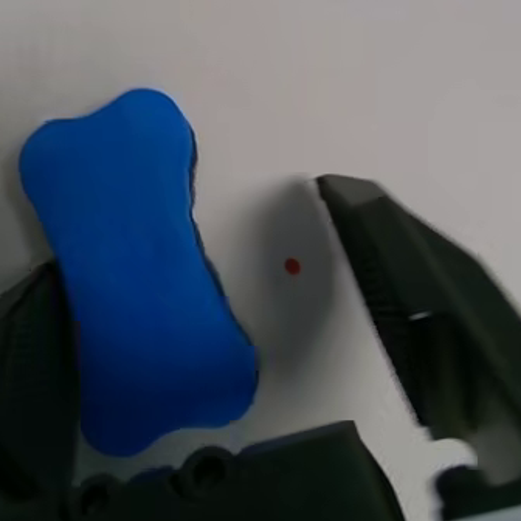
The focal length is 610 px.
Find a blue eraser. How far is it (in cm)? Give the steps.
Position in the image: (135, 267)
Edges: (90, 113), (179, 428)
Apparent size = sqrt((179 - 90)^2 + (428 - 113)^2) = 327 px
Actual size ≈ 7.1 cm
Distance = focal length * actual size / apparent size = 610 * 7.1 / 327 = 13.2 cm
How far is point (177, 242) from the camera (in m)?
0.130
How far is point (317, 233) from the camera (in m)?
0.145
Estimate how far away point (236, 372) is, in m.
0.131
